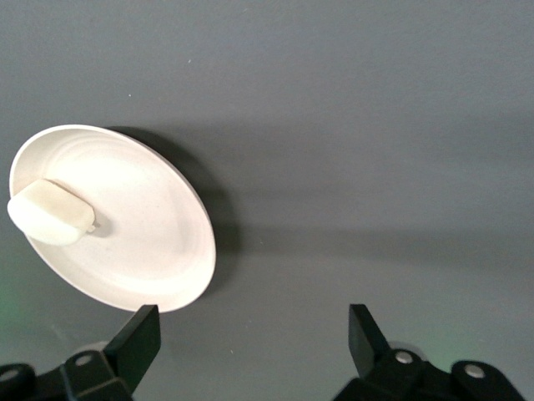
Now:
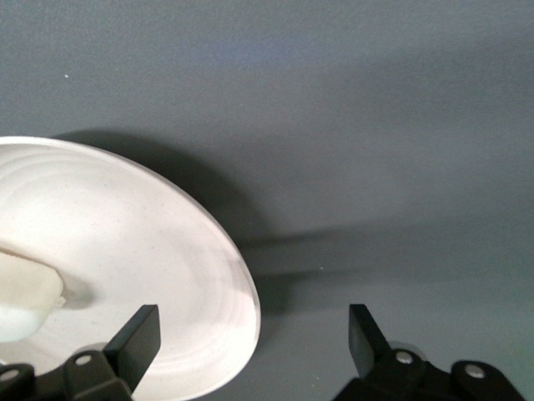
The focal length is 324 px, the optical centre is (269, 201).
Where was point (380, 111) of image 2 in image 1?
[306, 154]
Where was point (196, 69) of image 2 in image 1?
[204, 108]
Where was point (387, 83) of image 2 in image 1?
[312, 139]
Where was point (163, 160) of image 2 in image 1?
[174, 154]
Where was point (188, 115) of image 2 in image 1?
[195, 132]
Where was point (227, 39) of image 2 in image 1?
[224, 96]
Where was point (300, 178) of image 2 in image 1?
[255, 183]
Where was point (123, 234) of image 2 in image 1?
[141, 194]
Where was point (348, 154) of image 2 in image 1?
[285, 175]
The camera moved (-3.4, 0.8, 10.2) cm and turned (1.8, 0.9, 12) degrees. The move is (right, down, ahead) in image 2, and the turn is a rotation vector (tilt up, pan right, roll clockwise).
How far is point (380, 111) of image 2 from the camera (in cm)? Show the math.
In image 1: (306, 154)
Lens distortion: small
With the camera's turn undone = (306, 154) rotated by (-1.8, -0.9, -12) degrees = (291, 158)
Parallax in x = 291 - 380 = -89 px
Pixels from centre = 291 - 269 = 22 px
Depth = (focal length * move right - pixels from centre * move ahead) / parallax = (324 * (-3.4) - 22 * 10.2) / (-89) = (-1101.6 - 224.4) / (-89) = -1326 / (-89) = 14.9 cm
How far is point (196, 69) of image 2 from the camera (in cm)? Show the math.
In image 1: (204, 108)
Lens distortion: small
With the camera's turn undone = (204, 108) rotated by (-1.8, -0.9, -12) degrees = (182, 134)
Parallax in y = 134 - 69 = 65 px
Pixels from centre = 134 - 201 = -67 px
Depth = (focal length * move down - pixels from centre * move ahead) / parallax = (324 * 0.8 - (-67) * 10.2) / 65 = (259.2 - (-683.4)) / 65 = 942.6 / 65 = 14.5 cm
